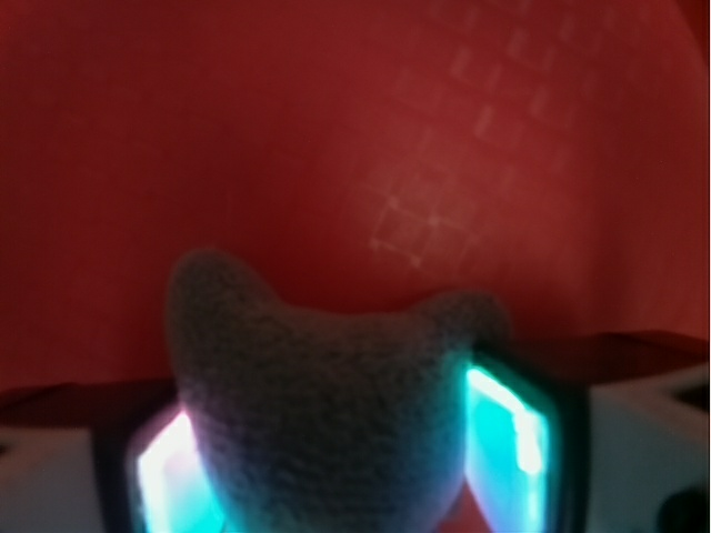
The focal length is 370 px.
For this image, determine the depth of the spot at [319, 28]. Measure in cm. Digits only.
7.8
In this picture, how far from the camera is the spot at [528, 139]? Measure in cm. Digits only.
8.1
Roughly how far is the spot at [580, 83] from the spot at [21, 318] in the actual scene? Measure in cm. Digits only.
14.5
